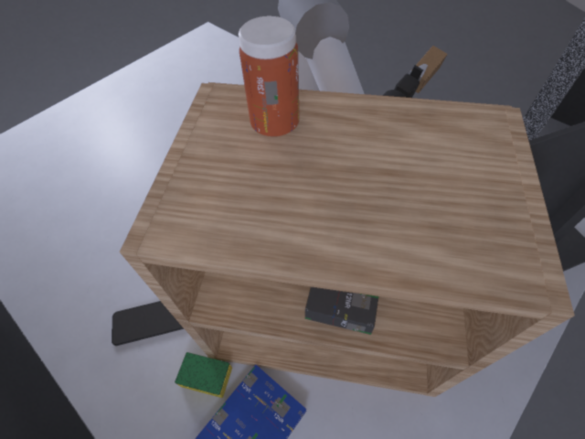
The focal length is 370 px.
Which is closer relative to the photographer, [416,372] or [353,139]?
[353,139]

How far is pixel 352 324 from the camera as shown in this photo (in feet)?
1.63

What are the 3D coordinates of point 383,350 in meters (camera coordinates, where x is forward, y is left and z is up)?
(0.501, -0.123, -0.177)

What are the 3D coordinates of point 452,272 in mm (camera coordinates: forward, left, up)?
(345, -148, -49)

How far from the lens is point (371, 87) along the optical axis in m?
2.57

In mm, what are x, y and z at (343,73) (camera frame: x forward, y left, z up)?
(696, -95, 273)

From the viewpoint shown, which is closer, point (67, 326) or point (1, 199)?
point (67, 326)

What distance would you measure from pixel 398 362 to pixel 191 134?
0.54 metres

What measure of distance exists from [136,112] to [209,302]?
81.1cm

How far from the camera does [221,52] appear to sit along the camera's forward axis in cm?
129.5

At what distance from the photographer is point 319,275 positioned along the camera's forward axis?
347mm

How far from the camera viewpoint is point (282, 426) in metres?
0.62

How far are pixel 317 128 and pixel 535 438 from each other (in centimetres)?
157.0

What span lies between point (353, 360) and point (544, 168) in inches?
17.46

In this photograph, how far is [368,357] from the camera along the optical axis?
688 mm

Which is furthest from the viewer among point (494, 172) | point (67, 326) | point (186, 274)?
point (67, 326)

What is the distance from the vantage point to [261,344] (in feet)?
2.32

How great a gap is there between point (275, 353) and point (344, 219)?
1.351 feet

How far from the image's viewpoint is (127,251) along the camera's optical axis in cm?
36.8

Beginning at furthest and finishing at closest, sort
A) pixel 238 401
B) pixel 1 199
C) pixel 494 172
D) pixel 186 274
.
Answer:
pixel 1 199
pixel 238 401
pixel 186 274
pixel 494 172

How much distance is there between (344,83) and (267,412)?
1.996ft

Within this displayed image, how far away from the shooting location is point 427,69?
857mm
